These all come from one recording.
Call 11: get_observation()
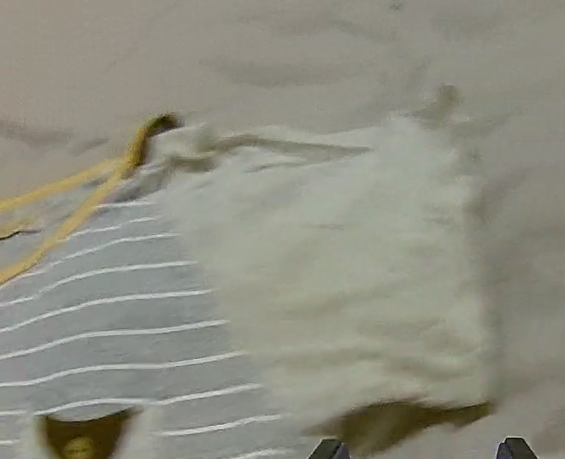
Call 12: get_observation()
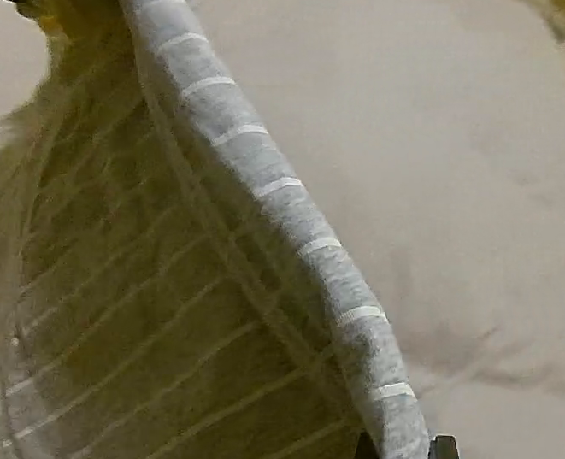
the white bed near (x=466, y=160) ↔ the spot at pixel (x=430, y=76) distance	6 inches
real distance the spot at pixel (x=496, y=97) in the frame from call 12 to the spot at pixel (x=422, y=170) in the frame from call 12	11 inches
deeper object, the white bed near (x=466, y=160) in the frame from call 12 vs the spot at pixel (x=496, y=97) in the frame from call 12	the spot at pixel (x=496, y=97) in the frame from call 12
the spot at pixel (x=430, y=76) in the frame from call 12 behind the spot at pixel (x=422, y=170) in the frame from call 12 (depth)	5 inches
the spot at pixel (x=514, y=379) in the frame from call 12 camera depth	24 inches
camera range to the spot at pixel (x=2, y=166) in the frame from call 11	19 inches
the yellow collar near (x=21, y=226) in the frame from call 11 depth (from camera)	17 inches
